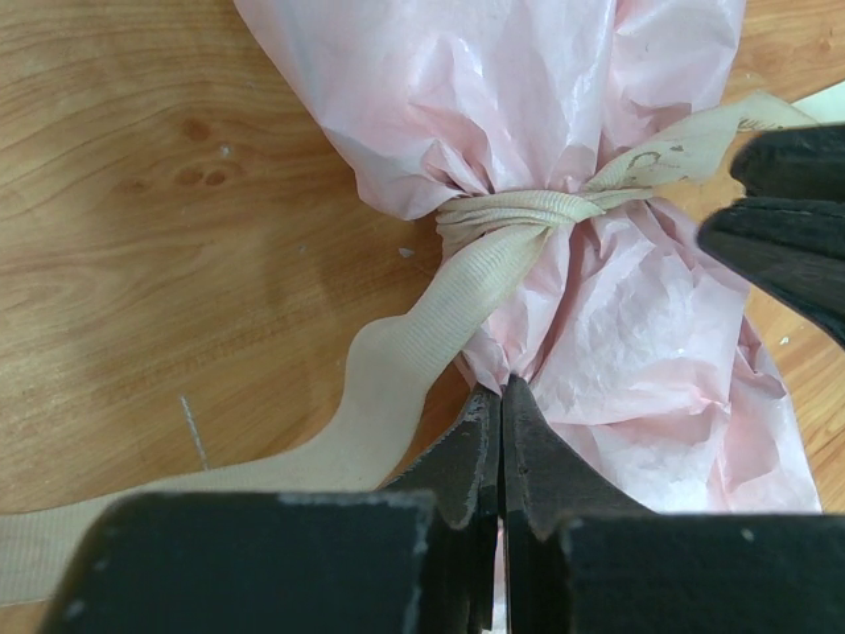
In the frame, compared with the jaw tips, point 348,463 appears lower.
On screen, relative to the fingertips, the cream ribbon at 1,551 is lower.
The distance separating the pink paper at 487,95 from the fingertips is 7 centimetres.
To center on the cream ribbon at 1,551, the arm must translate left.
